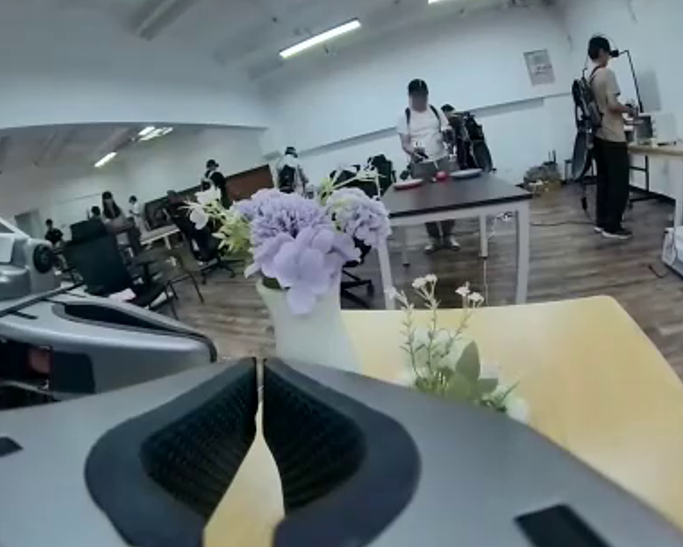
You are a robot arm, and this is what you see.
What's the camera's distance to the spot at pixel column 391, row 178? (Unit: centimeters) 519.6 cm
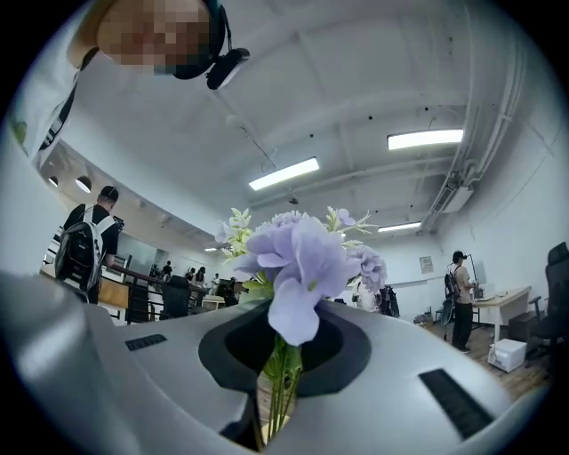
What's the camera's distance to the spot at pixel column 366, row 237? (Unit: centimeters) 494.0 cm
